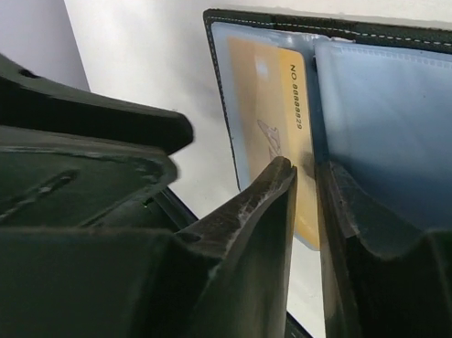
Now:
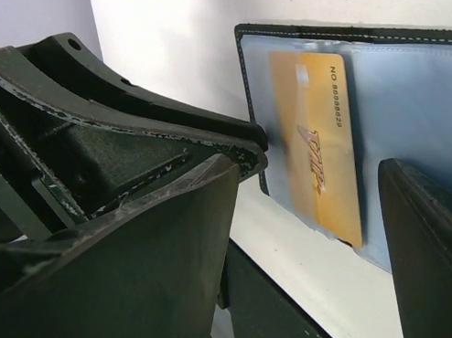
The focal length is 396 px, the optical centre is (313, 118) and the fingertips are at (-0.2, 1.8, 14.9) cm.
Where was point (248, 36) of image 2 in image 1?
[218, 23]
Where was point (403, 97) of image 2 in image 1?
[388, 110]
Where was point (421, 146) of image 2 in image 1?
[407, 167]
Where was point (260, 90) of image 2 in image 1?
[226, 81]
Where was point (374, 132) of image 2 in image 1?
[349, 143]
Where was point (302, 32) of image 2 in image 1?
[277, 22]
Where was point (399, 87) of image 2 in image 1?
[384, 98]
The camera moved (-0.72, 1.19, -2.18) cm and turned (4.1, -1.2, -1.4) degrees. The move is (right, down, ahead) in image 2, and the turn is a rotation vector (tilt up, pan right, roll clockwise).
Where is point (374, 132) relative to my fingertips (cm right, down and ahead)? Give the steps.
In image 1: (349, 143)
Lens distortion: small
Without the rotation = (349, 143) rotated by (-4.1, 1.2, 1.4) degrees = (357, 173)
Disparity in y = 173 - 132 = 41 px
Pixels from centre = 173 - 118 = 55 px
Depth = (focal length * move down - pixels from centre * move ahead) / disparity = (396 * 1.19 - 55 * (-2.18)) / 41 = (471.24 - (-119.9)) / 41 = 591.14 / 41 = 14.4 cm
Right of the camera = (x - centre x) * depth / focal length = (374 - 313) * 14.4 / 396 = 2.2 cm
Down from the camera = (y - centre y) * depth / focal length = (132 - 118) * 14.4 / 396 = 0.5 cm
Offset = (right, down, depth) - fingertips = (2.2, 0.5, 14.4) - (-0.2, 1.8, 14.9) = (2.4, -1.3, -0.5) cm
Would the fingertips close on that exact spot? maybe
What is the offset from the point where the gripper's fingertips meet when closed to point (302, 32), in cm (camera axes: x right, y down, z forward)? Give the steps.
In image 1: (277, 22)
Lens distortion: small
Without the rotation = (277, 22) rotated by (-4.1, 1.2, 1.4) degrees = (288, 51)
Disparity in y = 51 - 32 = 19 px
Pixels from centre = 51 - 118 = -67 px
Depth = (focal length * move down - pixels from centre * move ahead) / disparity = (396 * 1.19 - (-67) * (-2.18)) / 19 = (471.24 - 146.06) / 19 = 325.18 / 19 = 17.1 cm
Right of the camera = (x - centre x) * depth / focal length = (302 - 313) * 17.1 / 396 = -0.5 cm
Down from the camera = (y - centre y) * depth / focal length = (32 - 118) * 17.1 / 396 = -3.7 cm
Offset = (right, down, depth) - fingertips = (-0.5, -3.7, 17.1) - (-0.2, 1.8, 14.9) = (-0.3, -5.5, 2.2) cm
Would the fingertips close on that exact spot? no
